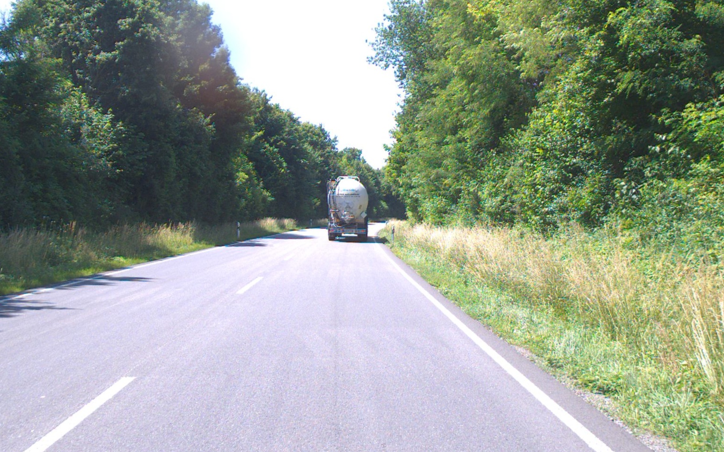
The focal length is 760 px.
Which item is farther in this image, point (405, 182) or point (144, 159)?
point (405, 182)

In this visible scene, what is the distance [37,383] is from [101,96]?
35437 millimetres

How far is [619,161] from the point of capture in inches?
748

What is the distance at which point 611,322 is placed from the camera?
9478mm

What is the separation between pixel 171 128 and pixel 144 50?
546 cm

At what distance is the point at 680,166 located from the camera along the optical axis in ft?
48.9

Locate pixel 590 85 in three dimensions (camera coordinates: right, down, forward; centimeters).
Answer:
(529, -311, 1763)

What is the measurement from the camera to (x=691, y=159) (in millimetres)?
15022

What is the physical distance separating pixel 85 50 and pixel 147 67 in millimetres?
4031

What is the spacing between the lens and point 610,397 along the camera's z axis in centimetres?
703

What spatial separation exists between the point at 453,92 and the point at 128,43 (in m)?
16.6

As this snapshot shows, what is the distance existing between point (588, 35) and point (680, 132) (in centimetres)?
339

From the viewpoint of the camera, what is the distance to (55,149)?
96.5 feet

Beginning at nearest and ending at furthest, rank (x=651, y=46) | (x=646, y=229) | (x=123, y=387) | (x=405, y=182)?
(x=123, y=387)
(x=646, y=229)
(x=651, y=46)
(x=405, y=182)

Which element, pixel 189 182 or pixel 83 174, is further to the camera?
pixel 189 182

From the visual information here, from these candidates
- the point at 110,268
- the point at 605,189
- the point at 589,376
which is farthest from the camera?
the point at 110,268

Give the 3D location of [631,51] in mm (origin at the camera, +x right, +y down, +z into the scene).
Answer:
(5960, -3687, 16874)

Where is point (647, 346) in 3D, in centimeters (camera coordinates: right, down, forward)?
(310, 125, 832)

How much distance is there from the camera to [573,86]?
17.8 m

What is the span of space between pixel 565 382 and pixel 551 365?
885mm

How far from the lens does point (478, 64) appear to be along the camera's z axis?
1080 inches

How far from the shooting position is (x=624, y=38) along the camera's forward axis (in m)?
15.6

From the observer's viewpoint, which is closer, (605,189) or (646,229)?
(646,229)
